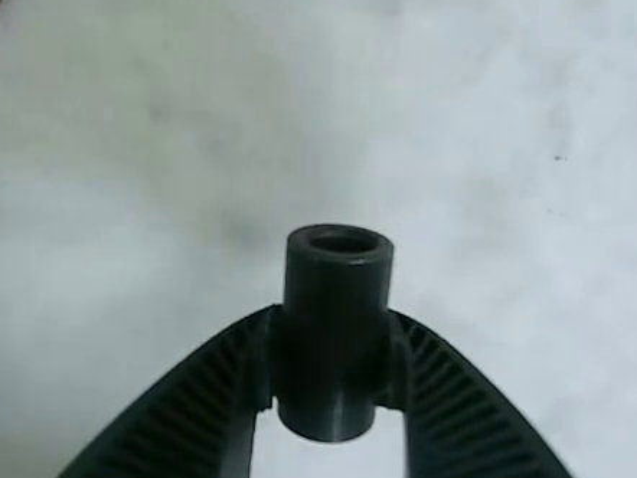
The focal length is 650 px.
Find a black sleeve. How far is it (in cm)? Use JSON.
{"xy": [337, 278], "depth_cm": 11.1}
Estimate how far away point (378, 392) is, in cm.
12.4
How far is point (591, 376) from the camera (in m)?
0.16
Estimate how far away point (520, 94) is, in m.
0.14
